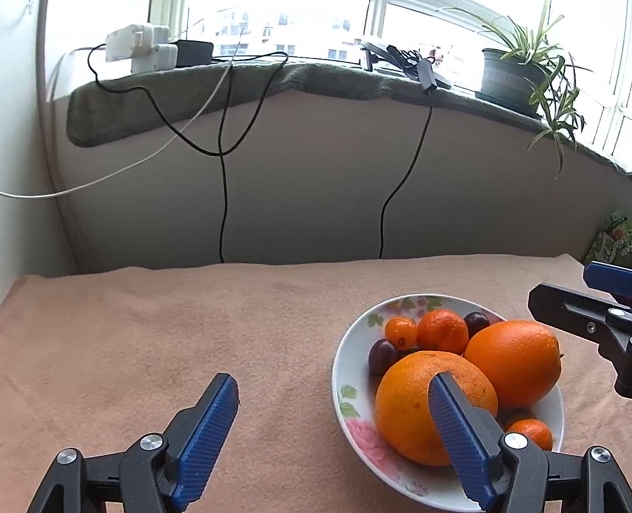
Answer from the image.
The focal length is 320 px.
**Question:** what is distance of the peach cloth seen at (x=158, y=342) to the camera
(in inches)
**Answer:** 9.0 inches

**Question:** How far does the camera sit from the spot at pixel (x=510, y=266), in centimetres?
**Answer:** 36.9 centimetres

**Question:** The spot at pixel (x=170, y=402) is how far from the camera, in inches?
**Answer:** 7.5 inches

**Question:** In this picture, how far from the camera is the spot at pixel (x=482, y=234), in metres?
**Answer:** 0.538 metres

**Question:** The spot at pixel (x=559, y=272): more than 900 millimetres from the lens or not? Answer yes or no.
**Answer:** no

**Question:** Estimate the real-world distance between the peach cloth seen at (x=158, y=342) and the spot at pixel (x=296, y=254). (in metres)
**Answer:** 0.280 metres

